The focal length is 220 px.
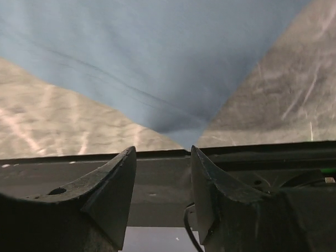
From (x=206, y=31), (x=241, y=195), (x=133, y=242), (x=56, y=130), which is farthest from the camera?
(x=133, y=242)

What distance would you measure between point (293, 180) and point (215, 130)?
7.8 cm

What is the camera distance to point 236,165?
0.182 m

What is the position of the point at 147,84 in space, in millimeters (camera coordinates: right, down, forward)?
(-14, -28, 146)

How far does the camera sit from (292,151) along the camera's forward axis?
0.547 ft

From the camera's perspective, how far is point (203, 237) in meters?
0.094

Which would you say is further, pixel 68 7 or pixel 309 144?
pixel 309 144

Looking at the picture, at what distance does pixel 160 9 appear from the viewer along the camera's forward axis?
0.117 meters

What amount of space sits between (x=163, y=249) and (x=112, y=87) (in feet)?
0.846

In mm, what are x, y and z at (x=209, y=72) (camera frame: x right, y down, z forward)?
(26, -33, 136)

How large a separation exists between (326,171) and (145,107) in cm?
14.6

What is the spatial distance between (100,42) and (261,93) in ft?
0.349

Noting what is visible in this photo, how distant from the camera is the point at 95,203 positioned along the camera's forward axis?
0.073m

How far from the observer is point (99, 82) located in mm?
150

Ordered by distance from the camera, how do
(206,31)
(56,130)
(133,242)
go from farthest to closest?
1. (133,242)
2. (56,130)
3. (206,31)

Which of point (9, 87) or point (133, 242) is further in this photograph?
point (133, 242)

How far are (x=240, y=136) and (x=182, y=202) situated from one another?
0.330ft

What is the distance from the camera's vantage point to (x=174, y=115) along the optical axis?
160 mm

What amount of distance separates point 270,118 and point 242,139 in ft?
0.086

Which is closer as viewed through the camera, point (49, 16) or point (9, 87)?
point (49, 16)

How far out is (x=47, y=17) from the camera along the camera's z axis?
0.416 ft

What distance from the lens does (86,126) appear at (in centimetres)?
17.8

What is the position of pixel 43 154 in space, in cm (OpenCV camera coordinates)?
(-11.8, 2.7, 20.6)
